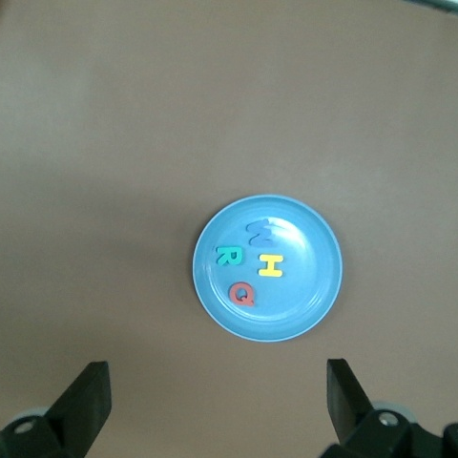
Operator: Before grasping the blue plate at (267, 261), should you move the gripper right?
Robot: Yes
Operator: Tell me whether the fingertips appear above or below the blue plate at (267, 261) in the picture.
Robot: Below
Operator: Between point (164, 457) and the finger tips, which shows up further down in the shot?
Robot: Point (164, 457)
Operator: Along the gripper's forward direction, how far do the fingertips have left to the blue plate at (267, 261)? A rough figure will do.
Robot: 0.34 m
